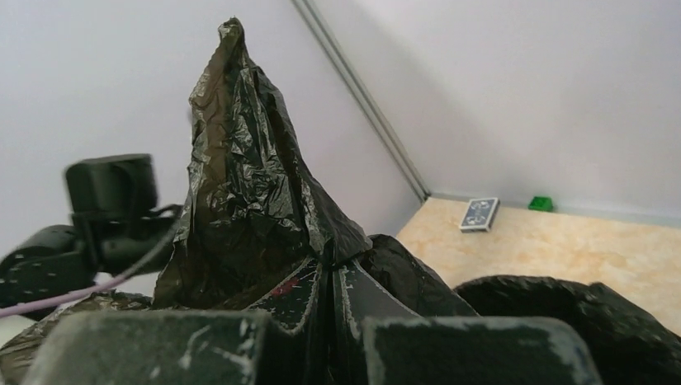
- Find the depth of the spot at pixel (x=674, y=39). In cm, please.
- 40.7 centimetres
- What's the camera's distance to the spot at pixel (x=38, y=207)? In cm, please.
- 58.6 centimetres
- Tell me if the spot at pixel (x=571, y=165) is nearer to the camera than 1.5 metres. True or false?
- true
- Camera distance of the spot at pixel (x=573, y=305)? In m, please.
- 0.283 metres
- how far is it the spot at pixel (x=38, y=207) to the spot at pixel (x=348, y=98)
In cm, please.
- 64.7 centimetres
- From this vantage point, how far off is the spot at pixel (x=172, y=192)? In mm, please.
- 686 millimetres
